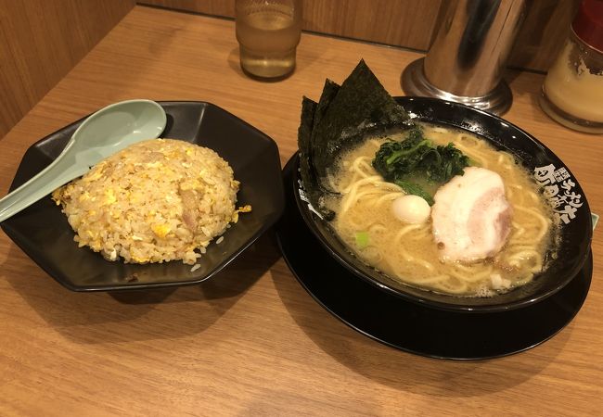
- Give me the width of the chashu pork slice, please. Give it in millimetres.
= 60
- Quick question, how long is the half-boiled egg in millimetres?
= 29
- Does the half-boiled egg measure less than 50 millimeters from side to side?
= yes
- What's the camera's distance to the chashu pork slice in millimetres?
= 500
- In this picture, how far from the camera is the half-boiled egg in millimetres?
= 504
